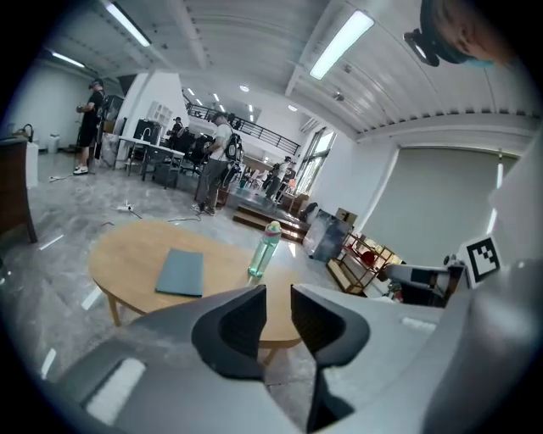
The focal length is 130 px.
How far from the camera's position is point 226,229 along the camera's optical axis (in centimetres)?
179.9

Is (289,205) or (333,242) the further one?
(289,205)

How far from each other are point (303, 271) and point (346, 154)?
2941 millimetres

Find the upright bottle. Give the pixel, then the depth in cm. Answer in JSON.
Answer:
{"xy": [265, 247], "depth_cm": 51.0}

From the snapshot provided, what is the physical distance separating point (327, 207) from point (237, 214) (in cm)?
204.3

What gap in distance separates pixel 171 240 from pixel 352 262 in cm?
219.1

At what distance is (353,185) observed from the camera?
7.527 ft

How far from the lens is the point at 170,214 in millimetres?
1452

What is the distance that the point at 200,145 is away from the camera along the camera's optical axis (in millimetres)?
2706

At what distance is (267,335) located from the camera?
31.7 cm

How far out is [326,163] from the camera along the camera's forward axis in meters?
3.574

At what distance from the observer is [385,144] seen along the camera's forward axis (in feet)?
5.560

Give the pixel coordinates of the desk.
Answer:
(127, 254)

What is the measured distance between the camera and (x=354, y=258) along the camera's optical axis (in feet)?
5.034

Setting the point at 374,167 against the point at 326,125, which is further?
the point at 326,125

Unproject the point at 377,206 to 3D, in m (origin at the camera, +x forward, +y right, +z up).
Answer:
(1.811, 1.707, 0.222)

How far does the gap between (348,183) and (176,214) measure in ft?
10.295

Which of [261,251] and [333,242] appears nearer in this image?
[261,251]

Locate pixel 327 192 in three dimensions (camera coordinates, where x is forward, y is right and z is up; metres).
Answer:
(3.082, 1.312, 0.681)
